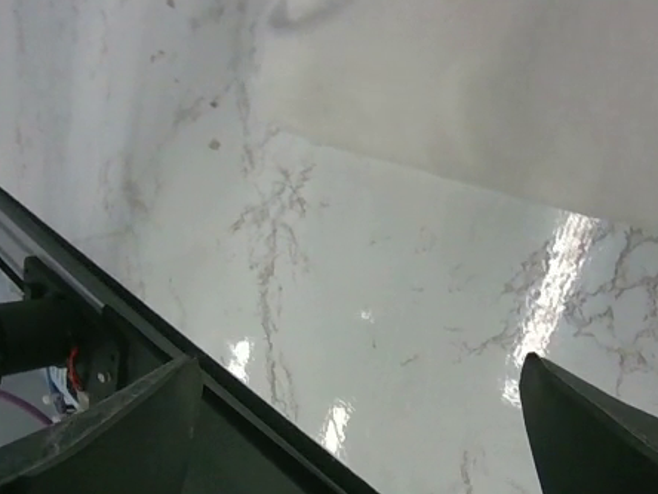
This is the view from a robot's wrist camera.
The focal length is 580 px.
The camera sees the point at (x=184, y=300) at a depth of 41.7 cm.
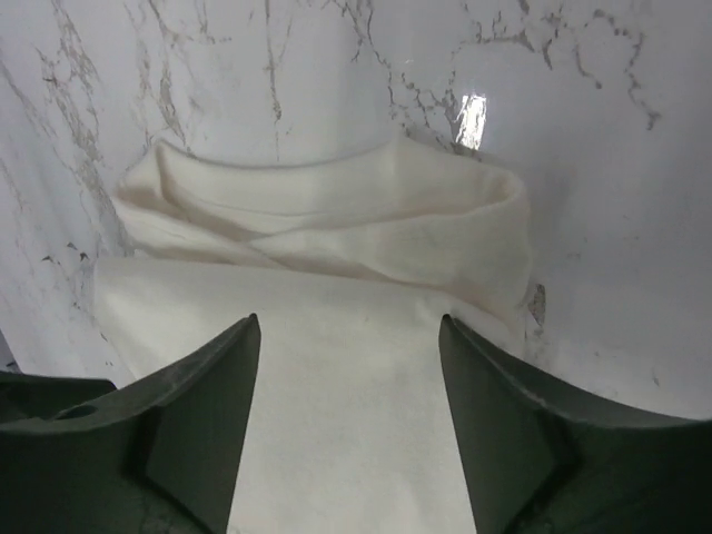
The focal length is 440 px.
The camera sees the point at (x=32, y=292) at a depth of 46.3 cm.
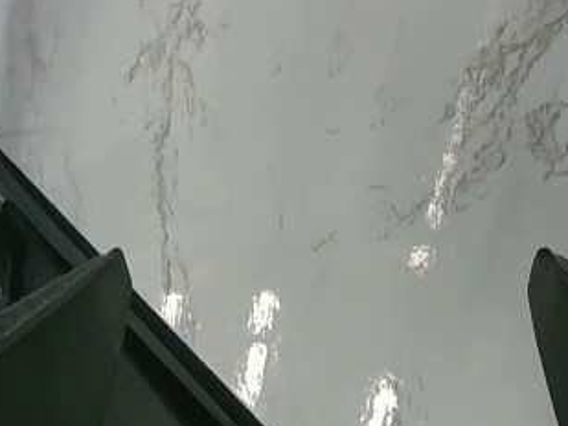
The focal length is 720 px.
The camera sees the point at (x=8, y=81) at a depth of 47.0 cm.
